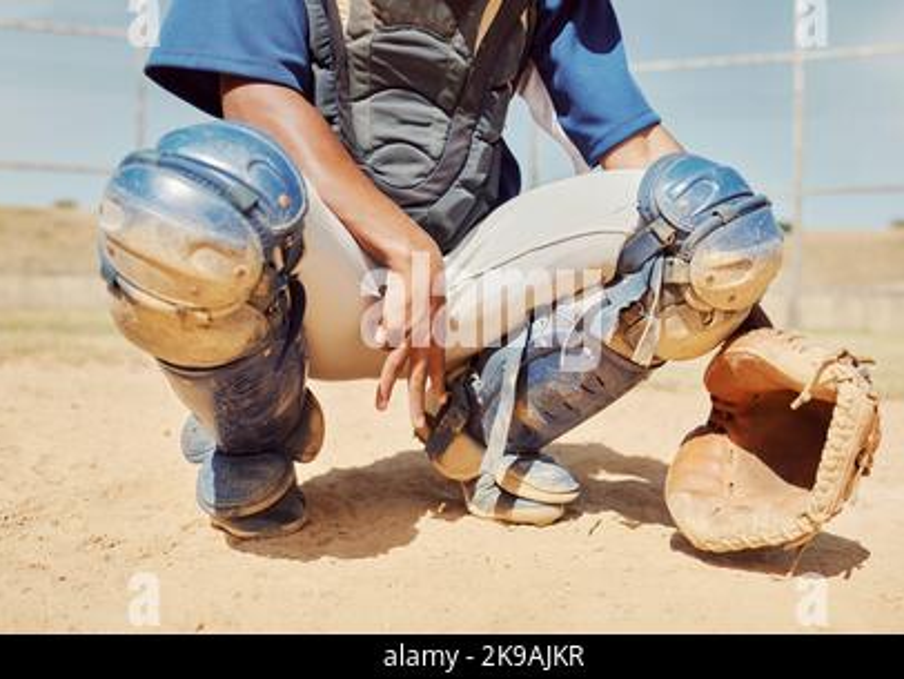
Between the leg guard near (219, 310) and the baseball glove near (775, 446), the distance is 2.0 feet.
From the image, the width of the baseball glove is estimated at 0.8 feet.
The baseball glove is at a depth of 4.8 feet.
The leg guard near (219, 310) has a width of 0.6 feet.
